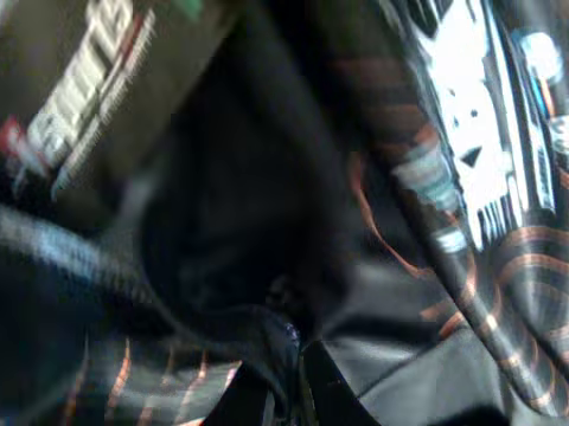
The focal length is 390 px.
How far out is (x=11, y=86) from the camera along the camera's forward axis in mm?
74

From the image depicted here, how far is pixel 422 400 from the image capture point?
154mm

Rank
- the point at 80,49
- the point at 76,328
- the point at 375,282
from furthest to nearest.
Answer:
the point at 375,282 → the point at 76,328 → the point at 80,49

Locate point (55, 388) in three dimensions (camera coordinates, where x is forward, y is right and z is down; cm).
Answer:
(10.0, -6.0, 4.6)

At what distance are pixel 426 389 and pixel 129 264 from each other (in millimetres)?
125

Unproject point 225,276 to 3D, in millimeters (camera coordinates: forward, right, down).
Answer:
(106, -16, 17)

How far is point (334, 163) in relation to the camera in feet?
0.344

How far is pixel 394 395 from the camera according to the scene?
14.5 centimetres

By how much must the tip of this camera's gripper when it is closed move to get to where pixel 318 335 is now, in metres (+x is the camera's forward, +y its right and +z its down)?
(0.023, 0.011, 0.004)

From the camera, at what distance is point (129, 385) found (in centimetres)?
10.7

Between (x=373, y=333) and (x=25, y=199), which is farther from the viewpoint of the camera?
(x=373, y=333)

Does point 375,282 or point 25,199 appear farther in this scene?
point 375,282

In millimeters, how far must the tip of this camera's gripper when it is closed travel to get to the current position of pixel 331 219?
39

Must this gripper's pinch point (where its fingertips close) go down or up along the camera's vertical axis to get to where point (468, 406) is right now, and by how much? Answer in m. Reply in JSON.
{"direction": "down", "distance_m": 0.052}

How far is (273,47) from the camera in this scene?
0.089 metres

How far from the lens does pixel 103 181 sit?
0.087 meters

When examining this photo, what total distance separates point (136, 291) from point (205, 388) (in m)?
0.037

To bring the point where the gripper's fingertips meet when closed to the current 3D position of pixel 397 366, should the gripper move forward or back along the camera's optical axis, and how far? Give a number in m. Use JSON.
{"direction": "forward", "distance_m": 0.045}

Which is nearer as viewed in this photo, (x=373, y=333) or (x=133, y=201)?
(x=133, y=201)

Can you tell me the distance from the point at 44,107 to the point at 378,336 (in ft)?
0.381

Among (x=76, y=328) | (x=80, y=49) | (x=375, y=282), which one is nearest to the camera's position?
(x=80, y=49)

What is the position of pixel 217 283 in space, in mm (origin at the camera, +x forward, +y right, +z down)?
(106, -18, 19)

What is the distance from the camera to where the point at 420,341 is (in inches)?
5.53

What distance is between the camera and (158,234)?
0.096 metres

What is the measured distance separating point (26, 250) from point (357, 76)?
0.086m
